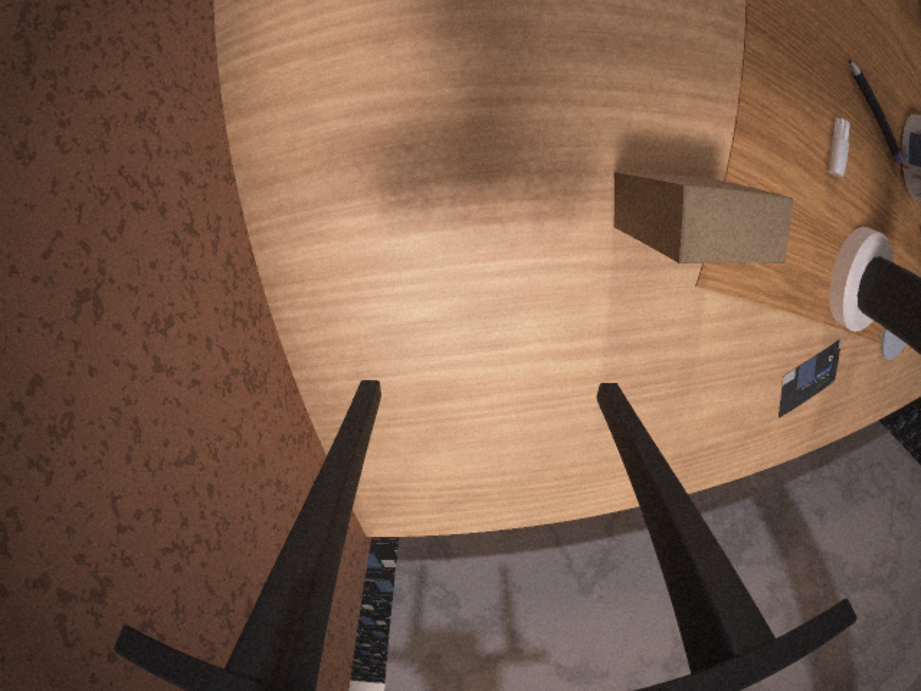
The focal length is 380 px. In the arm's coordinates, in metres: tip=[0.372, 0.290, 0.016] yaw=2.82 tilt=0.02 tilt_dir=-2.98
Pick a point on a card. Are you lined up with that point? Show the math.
Card: at (809, 379)
Going straight down, the gripper lands at: (474, 279)
Gap right in the picture ≈ 0.315 m
Gap up in the picture ≈ -0.073 m
Picture right, in the arm's axes = (cos(yaw), sin(yaw)) = (cos(2.82), sin(2.82)) = (-0.949, 0.316)
Picture up, in the arm's axes = (-sin(yaw), cos(yaw)) = (-0.316, -0.949)
Move = gap right × picture right + gap up × picture up = 0.315 × (-0.949, 0.316) + (-0.073) × (-0.316, -0.949) = (-0.276, 0.169) m
Goal = tip + move = (0.372, 0.290) + (-0.276, 0.169) = (0.096, 0.459) m
Distance to move = √((-0.276)² + 0.169²) = 0.324 m
Lined up (within 0.02 m)? 0.324 ≥ 0.02, so no
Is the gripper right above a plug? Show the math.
Plug: at (838, 148)
Going straight down, the gripper lands at: (474, 279)
Gap right in the picture ≈ 0.251 m
Gap up in the picture ≈ 0.122 m
Picture right, in the arm's axes = (cos(yaw), sin(yaw)) = (cos(2.82), sin(2.82)) = (-0.949, 0.316)
Picture up, in the arm's axes = (-sin(yaw), cos(yaw)) = (-0.316, -0.949)
Move = gap right × picture right + gap up × picture up = 0.251 × (-0.949, 0.316) + 0.122 × (-0.316, -0.949) = (-0.277, -0.036) m
Goal = tip + move = (0.372, 0.290) + (-0.277, -0.036) = (0.095, 0.254) m
Distance to move = √((-0.277)² + (-0.036)²) = 0.279 m
Lined up (within 0.02 m)? 0.279 ≥ 0.02, so no
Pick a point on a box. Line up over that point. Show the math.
Box: at (702, 218)
Going straight down, the gripper lands at: (474, 279)
Gap right in the picture ≈ 0.083 m
Gap up in the picture ≈ 0.053 m
Picture right, in the arm's axes = (cos(yaw), sin(yaw)) = (cos(2.82), sin(2.82)) = (-0.949, 0.316)
Picture up, in the arm's axes = (-sin(yaw), cos(yaw)) = (-0.316, -0.949)
Move = gap right × picture right + gap up × picture up = 0.083 × (-0.949, 0.316) + 0.053 × (-0.316, -0.949) = (-0.096, -0.024) m
Goal = tip + move = (0.372, 0.290) + (-0.096, -0.024) = (0.276, 0.266) m
Distance to move = √((-0.096)² + (-0.024)²) = 0.099 m
Lined up before moving (within 0.02 m)? 0.099 ≥ 0.02, so no
